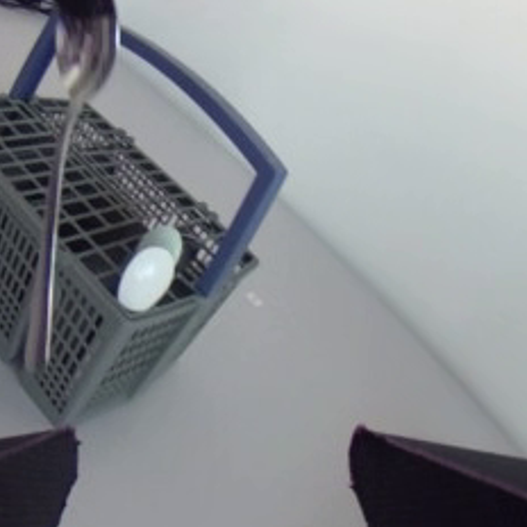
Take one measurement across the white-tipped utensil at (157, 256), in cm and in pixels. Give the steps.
Physical size ≈ 5.0 cm
Opposite edges: (132, 309), (173, 226)
Apparent size = √((173 − 132)² + (309 − 226)²) = 93 px
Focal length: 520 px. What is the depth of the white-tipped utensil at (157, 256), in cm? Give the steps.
Distance from the camera = focal length × physical size ÷ apparent size = 520 × 5.0 ÷ 93 = 28.0 cm
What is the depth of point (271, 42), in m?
0.77
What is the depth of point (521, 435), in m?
0.70
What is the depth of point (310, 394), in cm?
50.7
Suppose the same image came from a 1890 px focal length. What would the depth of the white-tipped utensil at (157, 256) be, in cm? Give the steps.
Distance from the camera = focal length × physical size ÷ apparent size = 1890 × 5.0 ÷ 93 = 101.6 cm
